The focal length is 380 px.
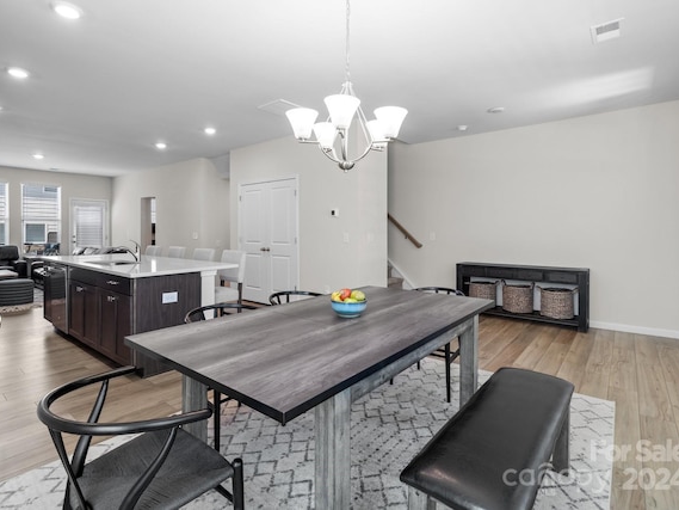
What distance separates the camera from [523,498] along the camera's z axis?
108 cm

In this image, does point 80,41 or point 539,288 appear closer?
point 80,41

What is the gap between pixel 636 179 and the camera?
445 centimetres

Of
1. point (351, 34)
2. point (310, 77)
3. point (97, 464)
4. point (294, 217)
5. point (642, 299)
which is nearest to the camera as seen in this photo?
point (97, 464)

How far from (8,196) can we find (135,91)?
7238mm

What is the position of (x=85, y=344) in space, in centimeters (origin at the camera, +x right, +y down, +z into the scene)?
(-260, 91, 386)

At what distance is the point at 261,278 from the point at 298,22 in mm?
4323

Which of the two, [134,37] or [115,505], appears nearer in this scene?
[115,505]

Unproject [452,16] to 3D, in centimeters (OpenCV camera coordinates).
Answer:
(74, -157, 254)

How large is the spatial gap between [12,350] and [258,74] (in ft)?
11.8

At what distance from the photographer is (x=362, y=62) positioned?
317 cm

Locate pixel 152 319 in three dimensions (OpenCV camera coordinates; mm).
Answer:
(-1554, 534, 3144)

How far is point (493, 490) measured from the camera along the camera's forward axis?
3.60 ft

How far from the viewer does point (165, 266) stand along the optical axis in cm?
356

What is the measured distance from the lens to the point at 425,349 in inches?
72.4

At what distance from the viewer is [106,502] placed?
3.55 ft

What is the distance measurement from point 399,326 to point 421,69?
97.3 inches

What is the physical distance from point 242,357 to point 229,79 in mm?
3017

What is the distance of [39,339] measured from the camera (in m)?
4.09

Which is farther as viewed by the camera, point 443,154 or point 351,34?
point 443,154

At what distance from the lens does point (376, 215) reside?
5.25 m

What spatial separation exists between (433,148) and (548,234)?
2.11 metres

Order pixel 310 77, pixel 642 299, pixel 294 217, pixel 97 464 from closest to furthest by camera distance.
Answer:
pixel 97 464 < pixel 310 77 < pixel 642 299 < pixel 294 217
